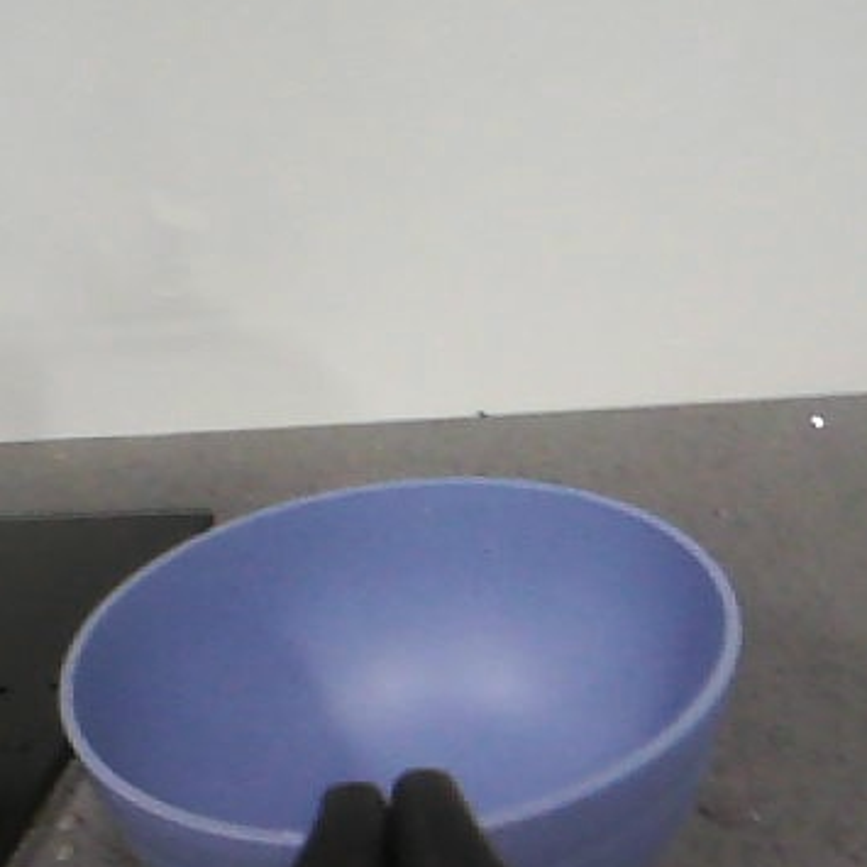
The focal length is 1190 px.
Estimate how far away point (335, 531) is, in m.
0.333
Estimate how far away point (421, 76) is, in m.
0.513
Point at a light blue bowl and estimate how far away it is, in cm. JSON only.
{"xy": [523, 638], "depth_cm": 33.2}
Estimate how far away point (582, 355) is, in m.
0.564
